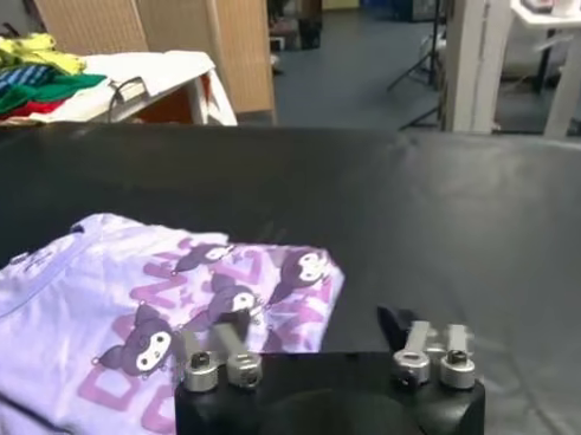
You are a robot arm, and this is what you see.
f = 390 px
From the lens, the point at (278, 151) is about 54.2 cm away.
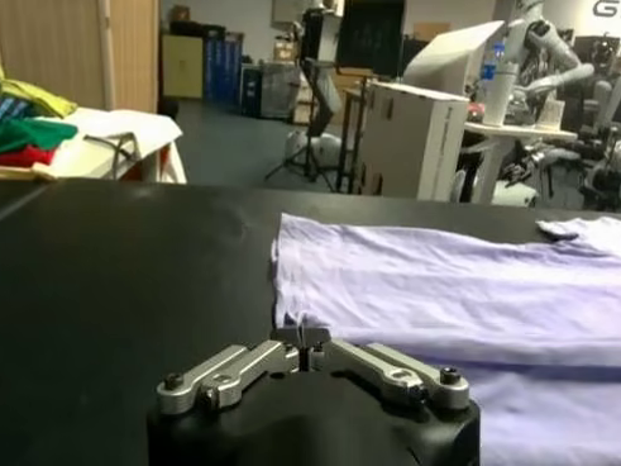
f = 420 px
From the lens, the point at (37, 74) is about 179.9 cm away.
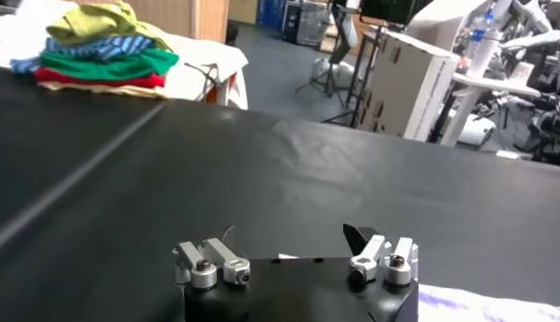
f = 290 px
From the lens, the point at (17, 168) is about 33.7 cm away.
